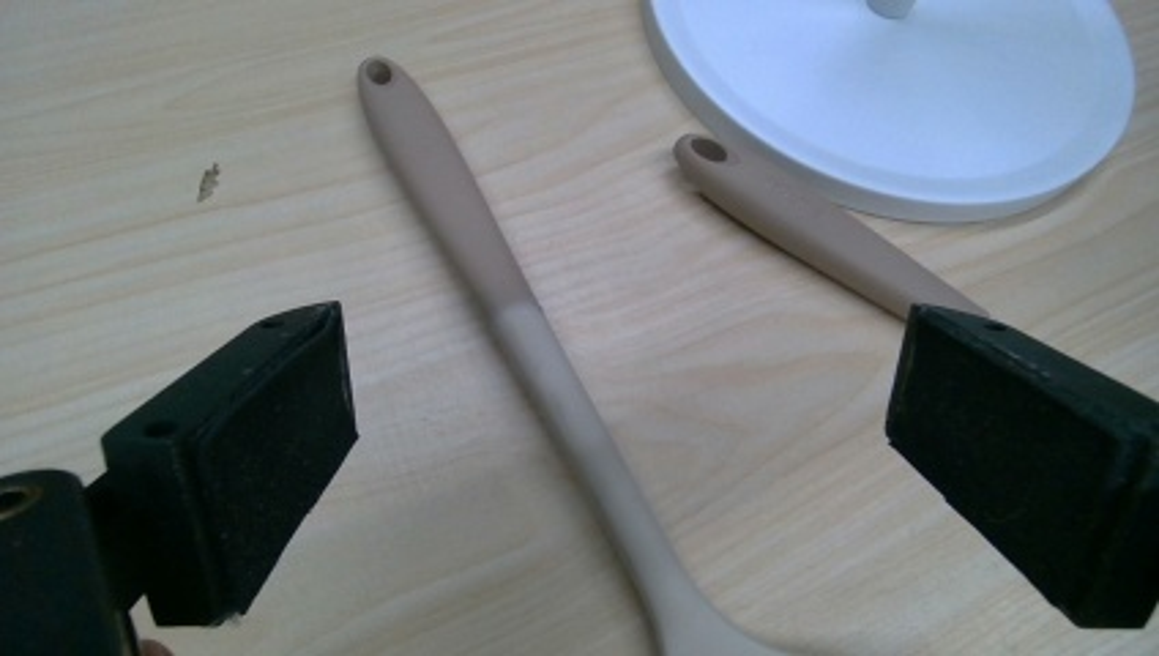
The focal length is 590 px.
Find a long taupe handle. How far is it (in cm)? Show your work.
Pixel: (766, 198)
Edge pixels: (809, 264), (842, 211)
Apparent size = sqrt((842 - 809)^2 + (264 - 211)^2) = 62 px
Real size: about 2.1 cm
Depth = focal length * real size / apparent size = 590 * 2.1 / 62 = 20.0 cm
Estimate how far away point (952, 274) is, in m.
0.21
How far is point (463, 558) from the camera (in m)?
0.16
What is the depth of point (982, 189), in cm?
21.6
